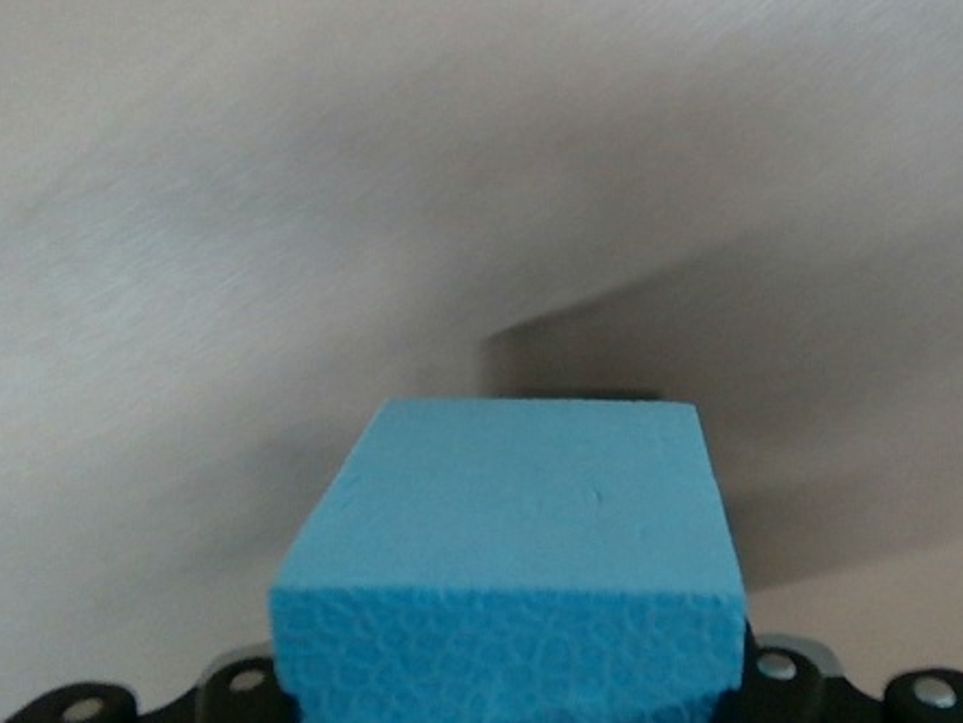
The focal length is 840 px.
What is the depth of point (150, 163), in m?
0.17
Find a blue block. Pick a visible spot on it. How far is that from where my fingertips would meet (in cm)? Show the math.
Where the fingertips would meet: at (535, 582), depth ≈ 16.4 cm
Blue block: at (510, 593), depth ≈ 9.9 cm
Ahead = object depth − fingertip depth = 9.9 − 16.4 = -6.5 cm
Right of the fingertips ≈ 0.1 cm
Down from the fingertips ≈ -2.2 cm
Distance = √(ahead² + right² + down²) = √((-6.5)² + 0.1² + (-2.2)²) = 6.9 cm
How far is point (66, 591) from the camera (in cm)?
20.5
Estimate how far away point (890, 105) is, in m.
0.15
